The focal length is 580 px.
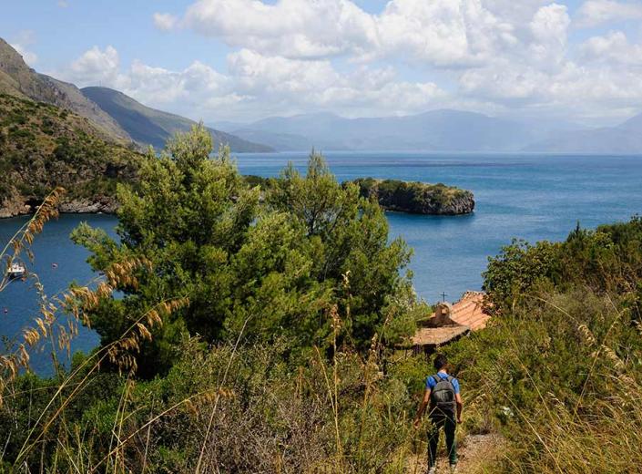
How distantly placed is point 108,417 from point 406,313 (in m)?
17.0

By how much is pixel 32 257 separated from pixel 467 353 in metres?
13.7

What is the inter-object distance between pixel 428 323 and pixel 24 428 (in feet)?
76.5

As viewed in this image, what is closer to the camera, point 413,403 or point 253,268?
point 413,403

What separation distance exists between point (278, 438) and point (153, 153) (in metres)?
16.2

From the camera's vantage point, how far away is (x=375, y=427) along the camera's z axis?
15.5ft

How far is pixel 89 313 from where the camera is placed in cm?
1605

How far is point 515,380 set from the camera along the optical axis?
7.73m

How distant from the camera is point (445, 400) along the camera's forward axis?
712cm

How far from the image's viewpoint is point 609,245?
28.1 metres

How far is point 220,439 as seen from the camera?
175 inches

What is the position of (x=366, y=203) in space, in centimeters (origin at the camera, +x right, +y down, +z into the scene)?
(193, -141, 2467)

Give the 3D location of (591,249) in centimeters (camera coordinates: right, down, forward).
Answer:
(1164, 53, 2502)

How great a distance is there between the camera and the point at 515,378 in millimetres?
7695

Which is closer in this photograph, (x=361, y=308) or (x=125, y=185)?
(x=125, y=185)

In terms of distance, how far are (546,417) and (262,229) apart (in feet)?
47.8

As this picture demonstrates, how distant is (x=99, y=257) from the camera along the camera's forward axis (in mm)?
16812

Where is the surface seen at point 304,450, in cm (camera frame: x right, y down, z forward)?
(-10, 135, 367)

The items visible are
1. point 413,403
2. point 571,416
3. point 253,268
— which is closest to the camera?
point 571,416

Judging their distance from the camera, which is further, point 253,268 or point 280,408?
point 253,268

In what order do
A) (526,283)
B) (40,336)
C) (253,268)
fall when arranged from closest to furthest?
1. (40,336)
2. (253,268)
3. (526,283)

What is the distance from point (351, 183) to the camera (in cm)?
2555

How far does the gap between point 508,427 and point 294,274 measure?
13.3m
